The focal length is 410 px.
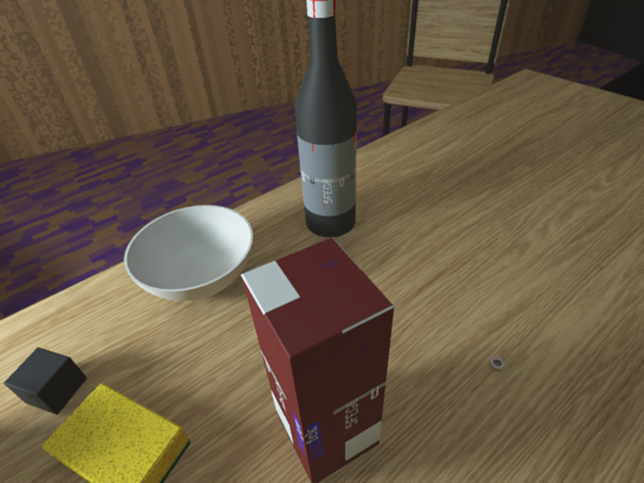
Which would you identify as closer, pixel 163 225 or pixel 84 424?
pixel 84 424

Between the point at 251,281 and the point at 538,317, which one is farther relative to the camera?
the point at 538,317

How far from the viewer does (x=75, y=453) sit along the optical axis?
1.177 feet

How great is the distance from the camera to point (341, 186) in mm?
546

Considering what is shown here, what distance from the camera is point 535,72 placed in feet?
3.325

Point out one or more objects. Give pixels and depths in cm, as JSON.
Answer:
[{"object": "bowl", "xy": [190, 252], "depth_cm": 58.1}, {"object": "cube", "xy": [46, 380], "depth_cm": 40.2}, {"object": "box", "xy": [323, 352], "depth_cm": 23.8}, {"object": "nut", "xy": [498, 362], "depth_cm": 43.8}]

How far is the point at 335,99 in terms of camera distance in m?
0.472

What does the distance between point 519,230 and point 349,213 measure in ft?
0.805

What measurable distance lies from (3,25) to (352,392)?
2.718 meters

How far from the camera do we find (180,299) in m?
0.479

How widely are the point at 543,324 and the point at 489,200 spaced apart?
0.774 feet

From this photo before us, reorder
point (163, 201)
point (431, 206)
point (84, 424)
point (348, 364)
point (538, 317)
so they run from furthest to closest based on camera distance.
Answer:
point (163, 201) > point (431, 206) > point (538, 317) > point (84, 424) > point (348, 364)

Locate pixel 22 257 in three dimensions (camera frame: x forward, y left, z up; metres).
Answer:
(1.842, 1.337, -0.070)

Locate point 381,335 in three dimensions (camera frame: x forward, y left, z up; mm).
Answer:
(262, -38, -59)

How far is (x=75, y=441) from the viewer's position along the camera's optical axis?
367 mm

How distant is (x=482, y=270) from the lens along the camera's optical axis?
1.772 ft

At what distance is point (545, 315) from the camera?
1.582 feet

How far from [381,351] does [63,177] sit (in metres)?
2.572
